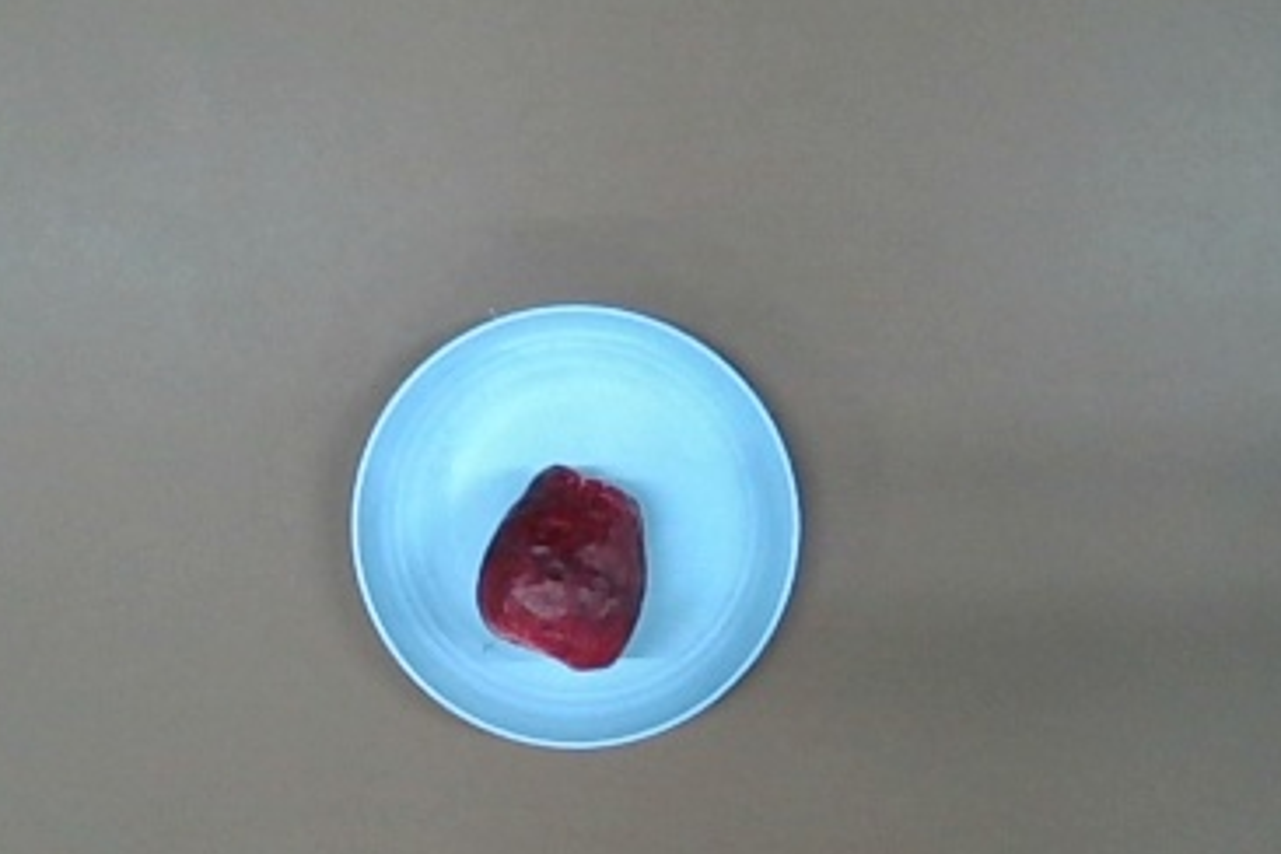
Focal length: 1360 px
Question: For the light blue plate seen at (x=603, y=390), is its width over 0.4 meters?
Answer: No

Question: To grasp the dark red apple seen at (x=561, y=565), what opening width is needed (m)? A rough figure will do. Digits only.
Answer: 0.07

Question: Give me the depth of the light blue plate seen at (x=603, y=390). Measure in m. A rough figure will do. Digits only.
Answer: 0.61

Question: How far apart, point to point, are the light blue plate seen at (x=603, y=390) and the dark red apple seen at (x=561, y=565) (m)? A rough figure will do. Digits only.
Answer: 0.10

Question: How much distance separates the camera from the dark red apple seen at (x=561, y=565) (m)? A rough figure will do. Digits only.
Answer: 0.54

